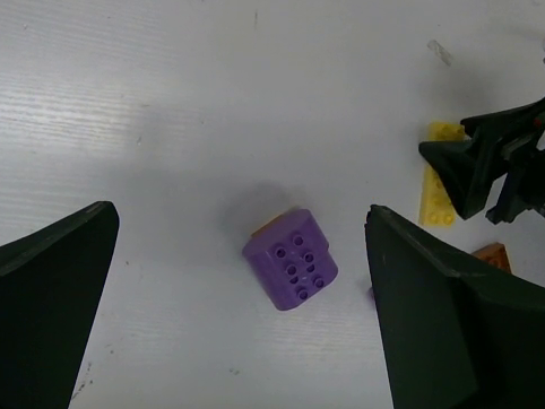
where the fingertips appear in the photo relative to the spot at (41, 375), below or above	above
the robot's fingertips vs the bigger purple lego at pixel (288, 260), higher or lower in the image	higher
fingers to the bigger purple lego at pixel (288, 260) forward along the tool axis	73 mm
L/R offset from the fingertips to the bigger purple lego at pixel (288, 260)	33 mm to the right
